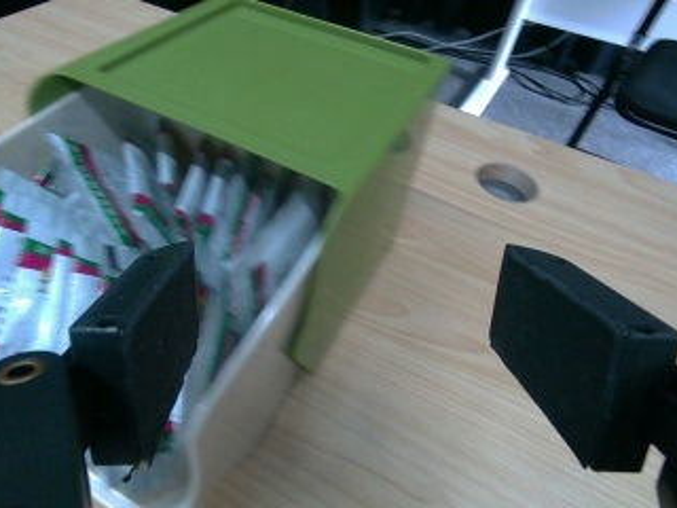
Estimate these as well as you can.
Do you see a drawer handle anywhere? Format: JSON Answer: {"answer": false}
which one is more distant the spot at pixel (513, 350) or the spot at pixel (642, 445)
Format: JSON Answer: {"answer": "spot at pixel (513, 350)"}
What's the distance to the sachets at (11, 276) from the camera position in cm? Format: JSON Answer: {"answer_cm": 16.3}
Find the lid and give the pixel. Format: JSON Answer: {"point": [276, 81]}
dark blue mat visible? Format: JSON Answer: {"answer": false}
